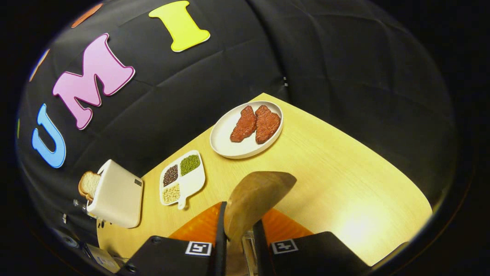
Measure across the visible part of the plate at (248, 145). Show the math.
Real size ~ 19.8 cm
Edge pixels: (212, 148), (282, 112)
Size in pixels = sqrt((282 - 212)**2 + (148 - 112)**2) = 79 px
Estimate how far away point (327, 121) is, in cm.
70.5
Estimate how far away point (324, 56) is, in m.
0.457
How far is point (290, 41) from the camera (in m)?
0.517
